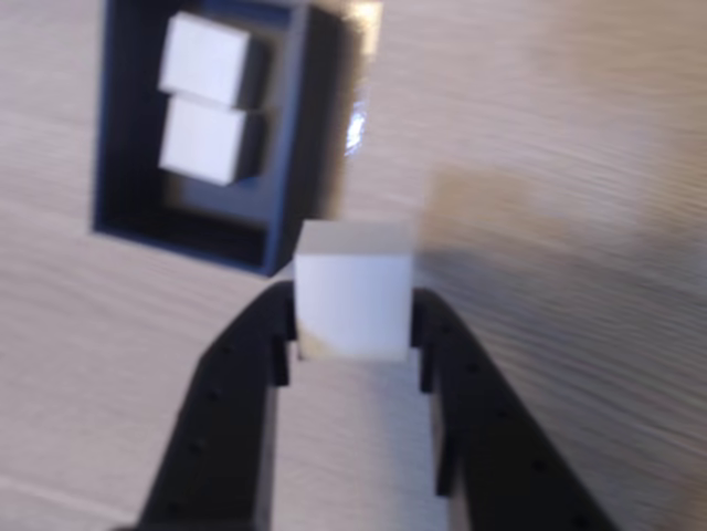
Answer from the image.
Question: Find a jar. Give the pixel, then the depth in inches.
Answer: jar not visible

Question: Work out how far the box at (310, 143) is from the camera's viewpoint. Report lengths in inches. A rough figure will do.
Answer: 5 inches

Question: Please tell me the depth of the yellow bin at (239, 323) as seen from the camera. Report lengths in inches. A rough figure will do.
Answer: not in view

